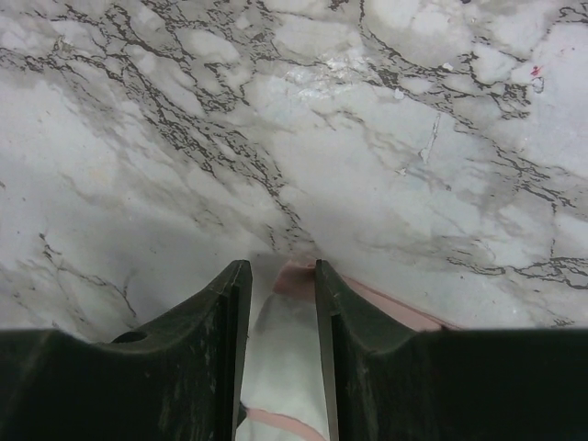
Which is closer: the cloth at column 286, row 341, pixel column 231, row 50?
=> pixel column 231, row 50
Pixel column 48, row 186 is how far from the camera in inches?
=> 6.9 inches
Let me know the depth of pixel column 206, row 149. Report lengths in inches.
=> 5.9 inches
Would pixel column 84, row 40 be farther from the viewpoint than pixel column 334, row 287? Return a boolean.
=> true
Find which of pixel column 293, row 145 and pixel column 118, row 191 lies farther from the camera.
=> pixel column 118, row 191
